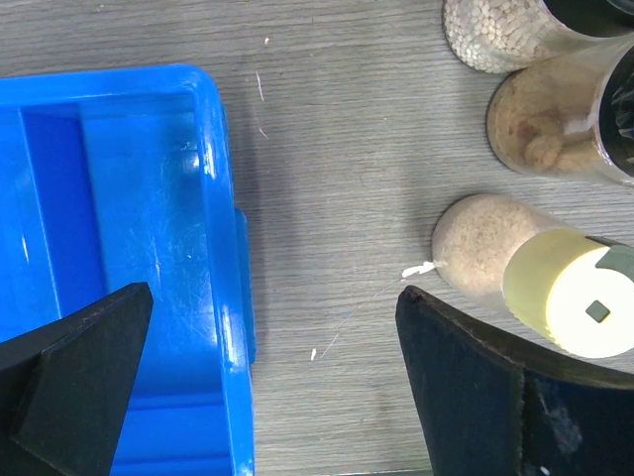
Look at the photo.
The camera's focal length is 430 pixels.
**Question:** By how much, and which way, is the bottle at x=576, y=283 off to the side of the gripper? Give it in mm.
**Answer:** Maybe 117 millimetres right.

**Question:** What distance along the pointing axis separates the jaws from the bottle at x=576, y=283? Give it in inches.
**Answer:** Something like 0.4 inches.

